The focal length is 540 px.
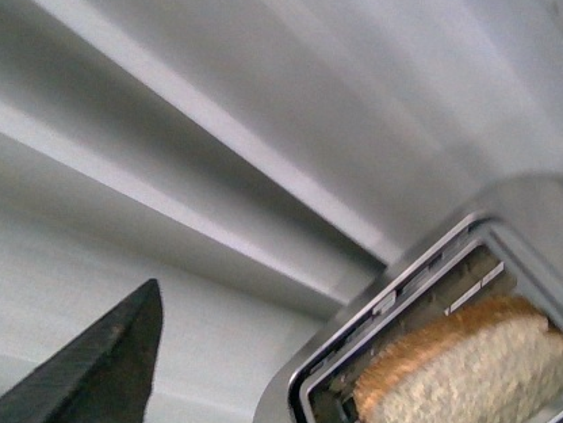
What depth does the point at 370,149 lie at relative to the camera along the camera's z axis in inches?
15.55

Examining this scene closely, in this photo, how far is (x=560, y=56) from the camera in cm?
36.4

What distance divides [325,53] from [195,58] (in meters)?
0.091

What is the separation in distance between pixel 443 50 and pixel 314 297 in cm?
20.1

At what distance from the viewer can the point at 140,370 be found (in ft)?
0.301

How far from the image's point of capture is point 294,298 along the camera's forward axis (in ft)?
1.377

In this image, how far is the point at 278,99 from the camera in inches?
13.54

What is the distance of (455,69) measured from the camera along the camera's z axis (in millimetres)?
346

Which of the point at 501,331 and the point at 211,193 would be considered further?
the point at 211,193

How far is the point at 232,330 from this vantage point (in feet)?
1.294

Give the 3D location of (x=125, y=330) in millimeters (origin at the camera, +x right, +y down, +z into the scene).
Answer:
(-24, 18, 86)

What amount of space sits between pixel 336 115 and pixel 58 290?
0.208 metres

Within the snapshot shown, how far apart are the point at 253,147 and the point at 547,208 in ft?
0.562

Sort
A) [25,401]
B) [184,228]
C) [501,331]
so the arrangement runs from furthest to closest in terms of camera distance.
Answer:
[184,228] → [501,331] → [25,401]

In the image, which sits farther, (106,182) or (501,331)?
(106,182)

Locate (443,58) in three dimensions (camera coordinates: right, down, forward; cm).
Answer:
(10.6, -9.9, 34.0)

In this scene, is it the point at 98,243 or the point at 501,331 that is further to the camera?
the point at 98,243

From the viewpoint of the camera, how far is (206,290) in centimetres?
38.5

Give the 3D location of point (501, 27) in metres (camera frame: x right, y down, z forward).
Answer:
(0.136, -0.114, 0.318)

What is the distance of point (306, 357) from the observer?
343 millimetres

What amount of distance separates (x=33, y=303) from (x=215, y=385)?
0.490ft

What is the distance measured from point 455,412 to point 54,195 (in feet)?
0.828

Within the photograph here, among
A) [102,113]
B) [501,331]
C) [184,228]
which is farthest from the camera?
[184,228]
